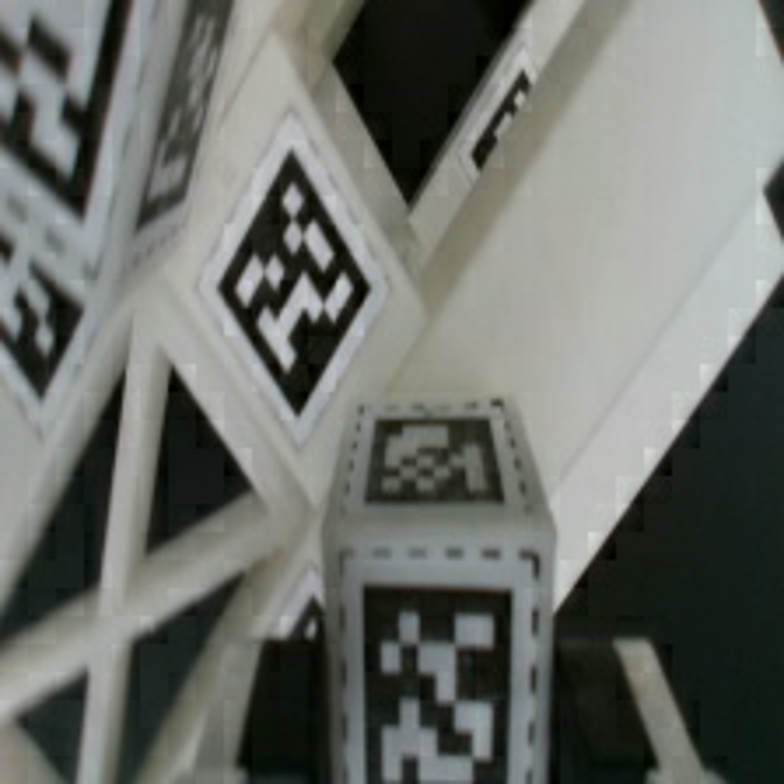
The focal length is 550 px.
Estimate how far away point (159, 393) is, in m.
0.12
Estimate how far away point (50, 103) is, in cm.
6.8
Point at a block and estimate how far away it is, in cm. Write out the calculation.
Pixel: (439, 579)
Endpoints: (327, 591), (551, 591)
Apparent size = 551 − 327 = 224 px
Real size ≈ 2.8 cm
Depth = focal length × real size ÷ apparent size = 550 × 2.8 ÷ 224 = 6.9 cm
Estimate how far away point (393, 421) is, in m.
0.09
